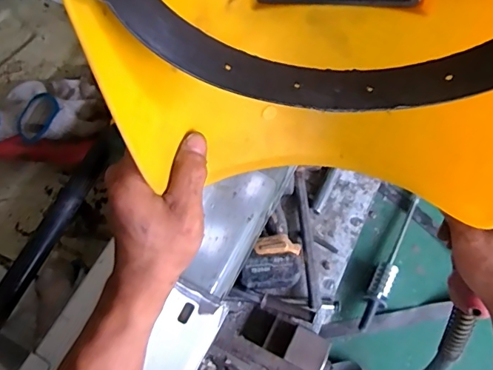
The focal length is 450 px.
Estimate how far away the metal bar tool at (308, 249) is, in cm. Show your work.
Edge pixels: (300, 172), (316, 309)
Real size across the view ≈ 28.1 cm
Size in pixels = √((316 - 300)² + (309 - 172)²) = 138 px
Distance from the camera = focal length · real size / size in pixels = 450 · 28.1 / 138 = 91.6 cm
